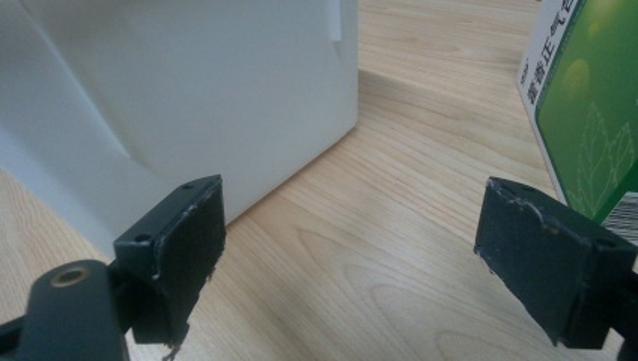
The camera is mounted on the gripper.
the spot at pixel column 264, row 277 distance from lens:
146 mm
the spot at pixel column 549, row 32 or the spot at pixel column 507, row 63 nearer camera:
the spot at pixel column 549, row 32
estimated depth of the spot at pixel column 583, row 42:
147 mm
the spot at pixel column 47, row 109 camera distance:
87 mm
